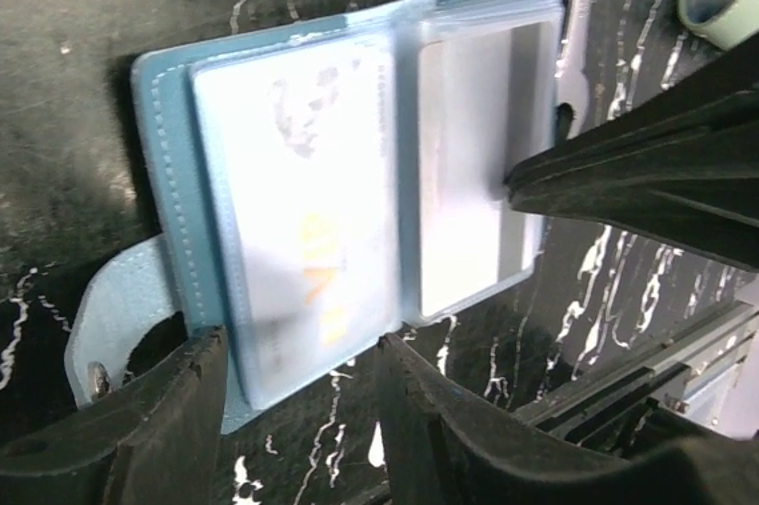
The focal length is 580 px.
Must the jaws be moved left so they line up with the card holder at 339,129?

no

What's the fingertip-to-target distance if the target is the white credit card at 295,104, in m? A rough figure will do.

~0.06 metres

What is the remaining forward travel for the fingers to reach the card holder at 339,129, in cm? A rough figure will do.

~4 centimetres

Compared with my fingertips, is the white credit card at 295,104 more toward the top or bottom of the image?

top

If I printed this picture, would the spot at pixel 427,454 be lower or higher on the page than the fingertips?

lower

